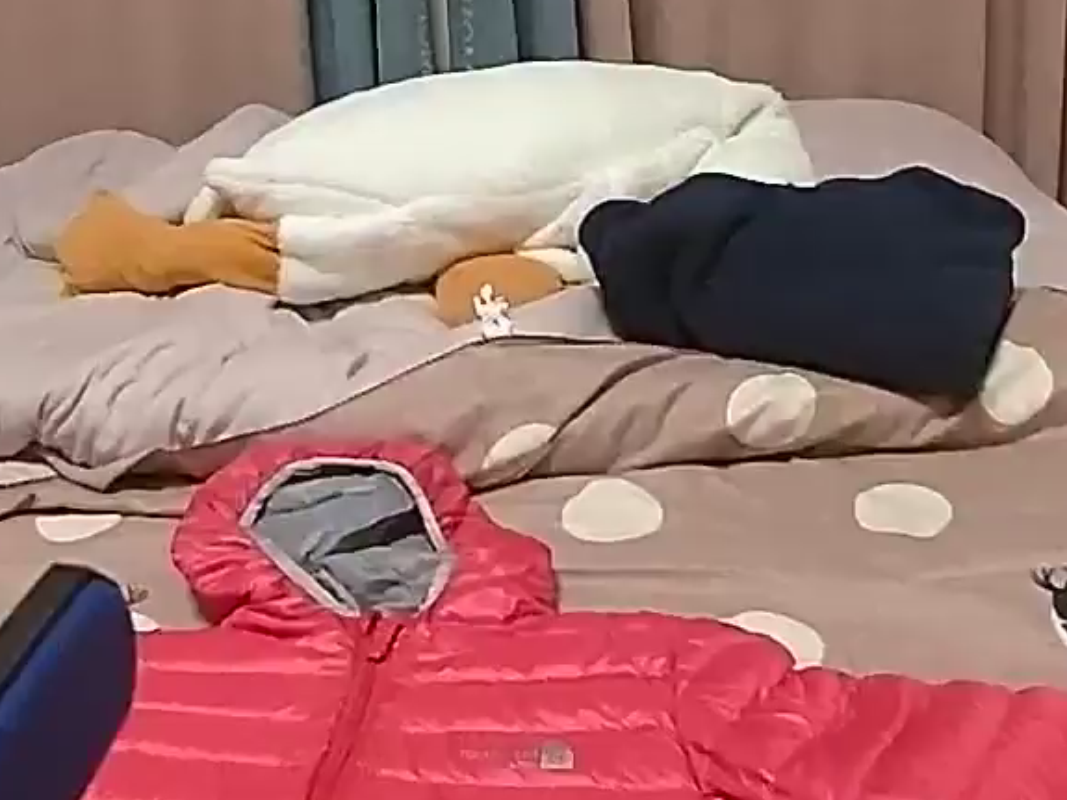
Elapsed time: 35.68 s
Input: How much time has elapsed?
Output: 35.68 s
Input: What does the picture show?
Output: A bed with rumpled covers holds a red hooded puffer jacket, a dark folded cloth item, and a large white and orange plush.
Input: depth from camera for the navy garment @ [809, 275]
Use a full sentence.
Output: Looking through the camera, the navy garment @ [809, 275] is about 84.6 centimeters away.
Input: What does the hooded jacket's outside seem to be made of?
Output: Shiny quilted nylon-like fabric
Input: What is the Euclidean distance between the white plush toy @ [494, 173] and the navy garment @ [809, 275]? Use a full sentence.
Output: In the real scene, the white plush toy @ [494, 173] and the navy garment @ [809, 275] are separated by 30.3 centimeters, point to point.
